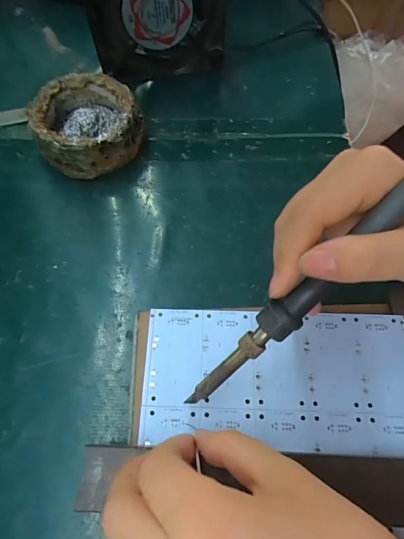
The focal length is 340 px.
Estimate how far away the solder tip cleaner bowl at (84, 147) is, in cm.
29.8
